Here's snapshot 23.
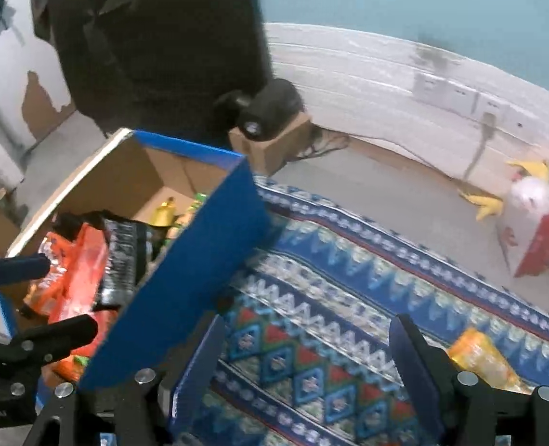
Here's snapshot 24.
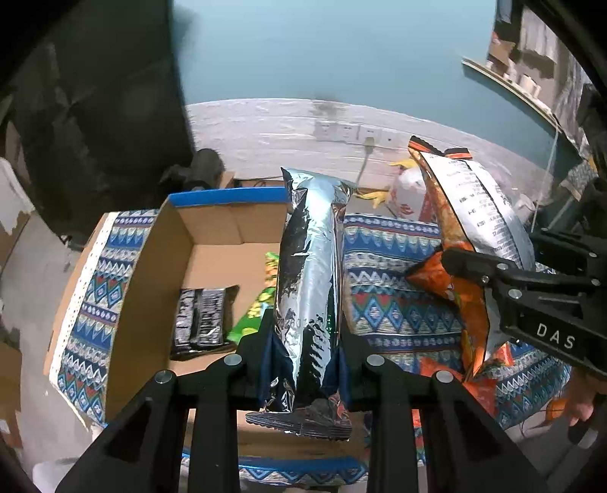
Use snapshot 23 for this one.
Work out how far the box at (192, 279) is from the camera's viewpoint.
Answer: around 26.5 centimetres
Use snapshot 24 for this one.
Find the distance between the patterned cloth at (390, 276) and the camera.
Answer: around 33.5 centimetres
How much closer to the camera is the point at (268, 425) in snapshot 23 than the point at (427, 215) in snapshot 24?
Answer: 59.1 centimetres
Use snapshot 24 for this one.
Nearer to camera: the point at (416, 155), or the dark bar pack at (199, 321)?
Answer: the point at (416, 155)
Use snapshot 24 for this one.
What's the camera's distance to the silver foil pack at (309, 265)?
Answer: around 10.1 centimetres
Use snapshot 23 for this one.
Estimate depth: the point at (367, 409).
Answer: around 22.3 centimetres
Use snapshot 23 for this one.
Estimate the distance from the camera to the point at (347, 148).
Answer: around 97.2 centimetres
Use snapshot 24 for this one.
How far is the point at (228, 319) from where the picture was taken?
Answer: around 28.3 centimetres
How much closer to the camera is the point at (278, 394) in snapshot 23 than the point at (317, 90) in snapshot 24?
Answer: 41.8 centimetres
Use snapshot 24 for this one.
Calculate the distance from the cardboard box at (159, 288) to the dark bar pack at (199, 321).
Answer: around 6.9 centimetres
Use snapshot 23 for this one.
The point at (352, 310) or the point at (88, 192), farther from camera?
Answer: the point at (88, 192)
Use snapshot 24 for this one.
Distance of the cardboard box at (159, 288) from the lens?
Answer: around 25.8 centimetres
